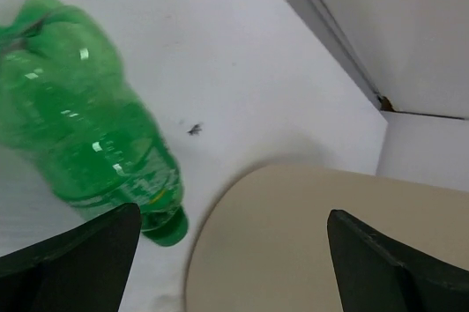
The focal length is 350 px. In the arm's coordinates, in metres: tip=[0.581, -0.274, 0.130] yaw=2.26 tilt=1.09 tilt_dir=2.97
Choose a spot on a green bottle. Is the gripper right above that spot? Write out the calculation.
Green bottle: pixel (47, 90)
Going straight down, the gripper lands at: (160, 194)
Gap right in the picture ≈ -0.049 m
Gap up in the picture ≈ 0.052 m
Picture right, in the arm's axes = (cos(yaw), sin(yaw)) = (cos(2.26), sin(2.26)) = (-0.636, 0.772)
Picture up, in the arm's axes = (-sin(yaw), cos(yaw)) = (-0.772, -0.636)
Move = gap right · picture right + gap up · picture up = -0.049 · (-0.636, 0.772) + 0.052 · (-0.772, -0.636) = (-0.009, -0.071) m
Goal = tip + move = (0.581, -0.274) + (-0.009, -0.071) = (0.572, -0.345) m
Distance to move = √((-0.009)² + (-0.071)²) = 0.072 m
Lined up (within 0.02 m)? 0.072 ≥ 0.02, so no
